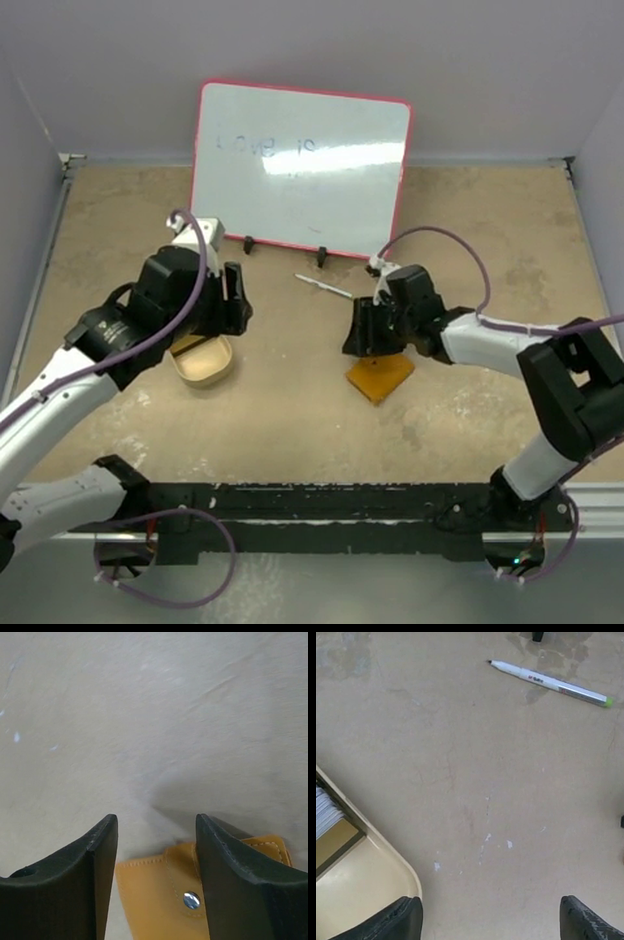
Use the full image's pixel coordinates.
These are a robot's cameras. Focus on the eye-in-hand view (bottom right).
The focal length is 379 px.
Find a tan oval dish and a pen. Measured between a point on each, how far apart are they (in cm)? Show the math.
Tan oval dish: pixel (368, 890), depth ~ 32.5 cm
Pen: pixel (551, 683), depth ~ 36.9 cm
Gap across the image ~ 25.6 cm
Depth gap = 36.9 - 32.5 = 4.4 cm
Straight-line distance = sqrt(gap across the image**2 + depth gap**2) = sqrt(25.6**2 + 4.4**2) = 26.0 cm
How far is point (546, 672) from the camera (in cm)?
37.7
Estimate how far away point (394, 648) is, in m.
0.340
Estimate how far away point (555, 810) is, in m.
0.373
